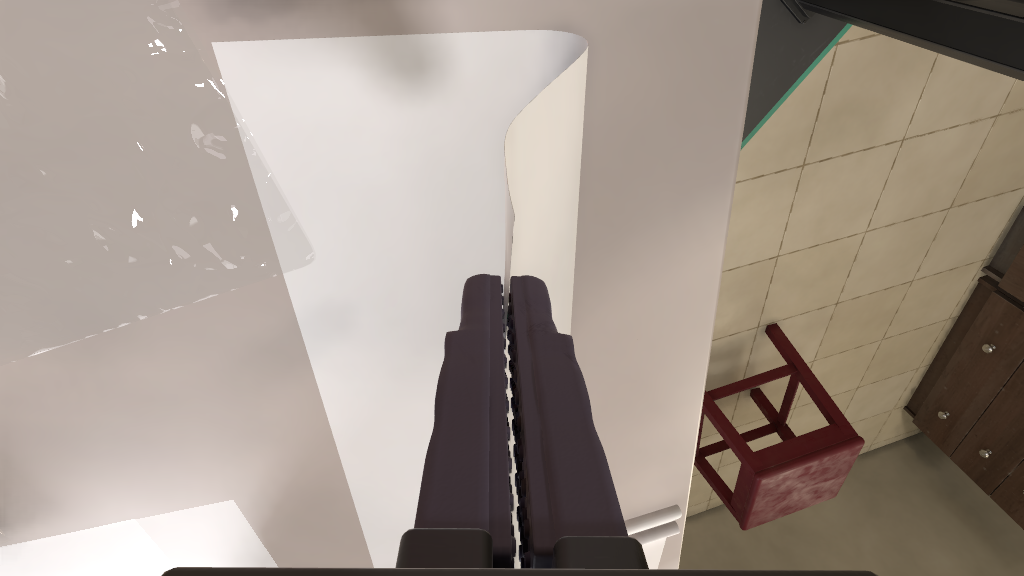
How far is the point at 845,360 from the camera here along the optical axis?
205.2 centimetres

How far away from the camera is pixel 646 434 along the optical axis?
0.506m

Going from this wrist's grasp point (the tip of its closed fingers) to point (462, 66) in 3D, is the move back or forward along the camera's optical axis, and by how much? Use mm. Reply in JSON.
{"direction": "forward", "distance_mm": 80}

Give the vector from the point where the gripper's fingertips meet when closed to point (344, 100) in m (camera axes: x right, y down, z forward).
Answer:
(-0.075, -0.090, 0.075)

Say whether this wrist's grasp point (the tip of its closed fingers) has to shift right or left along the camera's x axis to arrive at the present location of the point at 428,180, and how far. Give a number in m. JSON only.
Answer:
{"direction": "left", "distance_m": 0.042}

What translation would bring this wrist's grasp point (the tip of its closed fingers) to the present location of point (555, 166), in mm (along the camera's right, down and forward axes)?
(20, -53, 49)

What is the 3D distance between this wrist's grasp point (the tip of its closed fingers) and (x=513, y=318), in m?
0.028

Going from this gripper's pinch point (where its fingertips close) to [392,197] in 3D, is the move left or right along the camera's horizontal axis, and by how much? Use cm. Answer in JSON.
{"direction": "left", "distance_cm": 6.1}

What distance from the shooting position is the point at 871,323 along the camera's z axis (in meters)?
1.933

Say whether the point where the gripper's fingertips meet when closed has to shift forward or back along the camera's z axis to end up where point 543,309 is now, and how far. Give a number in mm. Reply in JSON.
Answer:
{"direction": "back", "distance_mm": 24}

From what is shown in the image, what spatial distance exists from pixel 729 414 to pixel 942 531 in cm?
128.2

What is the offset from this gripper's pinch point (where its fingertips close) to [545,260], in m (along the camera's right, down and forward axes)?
(0.017, -0.016, 0.062)

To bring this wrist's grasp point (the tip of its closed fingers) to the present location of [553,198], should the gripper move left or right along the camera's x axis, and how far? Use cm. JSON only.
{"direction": "right", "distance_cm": 2.0}

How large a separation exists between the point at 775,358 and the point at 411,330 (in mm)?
1878

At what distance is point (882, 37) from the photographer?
118.5 centimetres

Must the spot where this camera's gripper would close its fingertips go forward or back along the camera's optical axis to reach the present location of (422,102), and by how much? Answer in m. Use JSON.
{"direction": "forward", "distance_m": 0.085}

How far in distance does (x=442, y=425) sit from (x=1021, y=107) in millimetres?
2015

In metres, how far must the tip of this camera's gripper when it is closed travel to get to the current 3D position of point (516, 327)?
0.035

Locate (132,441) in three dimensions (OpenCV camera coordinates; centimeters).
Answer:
(-24.3, 9.8, 33.8)

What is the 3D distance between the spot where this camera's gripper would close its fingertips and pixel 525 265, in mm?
41
